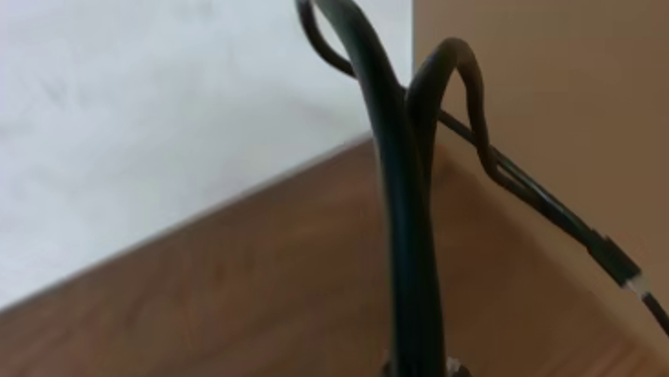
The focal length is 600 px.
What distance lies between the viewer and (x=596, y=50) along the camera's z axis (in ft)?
0.992

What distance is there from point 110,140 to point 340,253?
0.556ft

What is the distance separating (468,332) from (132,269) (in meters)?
0.240

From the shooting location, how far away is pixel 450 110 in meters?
0.459

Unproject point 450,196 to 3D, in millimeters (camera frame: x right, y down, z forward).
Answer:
(94, 7, 467)

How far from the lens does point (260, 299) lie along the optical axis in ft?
1.364

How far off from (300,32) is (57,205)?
0.627ft

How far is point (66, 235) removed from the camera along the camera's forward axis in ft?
1.360

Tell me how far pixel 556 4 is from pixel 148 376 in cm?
32.9

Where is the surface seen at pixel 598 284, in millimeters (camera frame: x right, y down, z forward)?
(185, 67, 394)

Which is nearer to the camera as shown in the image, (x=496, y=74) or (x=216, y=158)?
(x=496, y=74)

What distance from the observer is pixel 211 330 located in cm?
40.4

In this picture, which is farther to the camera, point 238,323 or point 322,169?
point 322,169

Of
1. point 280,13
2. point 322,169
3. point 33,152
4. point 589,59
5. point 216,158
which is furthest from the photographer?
point 322,169

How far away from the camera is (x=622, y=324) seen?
381 millimetres

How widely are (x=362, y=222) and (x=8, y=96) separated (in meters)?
0.238

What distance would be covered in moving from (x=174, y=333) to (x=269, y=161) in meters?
0.146

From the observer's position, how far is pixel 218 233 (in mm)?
456

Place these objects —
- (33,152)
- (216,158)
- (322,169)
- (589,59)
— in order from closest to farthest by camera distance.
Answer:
(589,59) < (33,152) < (216,158) < (322,169)

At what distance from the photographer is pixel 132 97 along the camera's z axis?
377 mm

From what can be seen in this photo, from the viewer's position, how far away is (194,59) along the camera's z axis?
0.382 metres

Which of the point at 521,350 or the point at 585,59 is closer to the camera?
the point at 585,59

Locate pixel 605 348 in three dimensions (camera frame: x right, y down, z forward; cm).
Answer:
(18.0, 10.7, 37.2)
